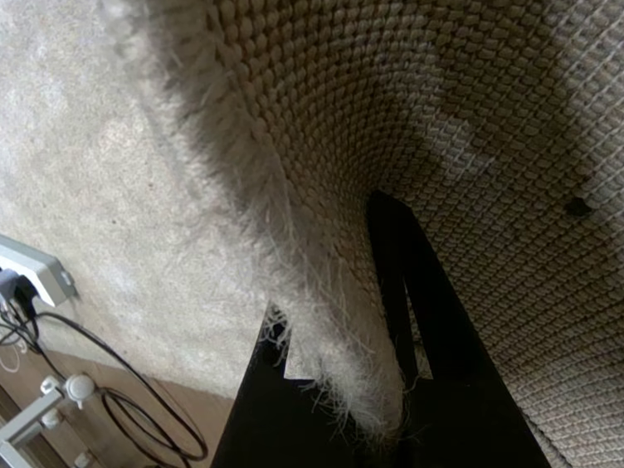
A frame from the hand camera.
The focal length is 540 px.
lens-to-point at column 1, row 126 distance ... 50.2 cm
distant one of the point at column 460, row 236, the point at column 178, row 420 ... the point at column 178, row 420
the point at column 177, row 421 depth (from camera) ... 73.1 cm
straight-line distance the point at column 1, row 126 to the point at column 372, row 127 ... 45.8 cm
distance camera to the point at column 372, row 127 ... 17.3 cm
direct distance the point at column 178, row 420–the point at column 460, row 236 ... 59.2 cm
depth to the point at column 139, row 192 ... 40.5 cm
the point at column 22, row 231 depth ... 65.0 cm
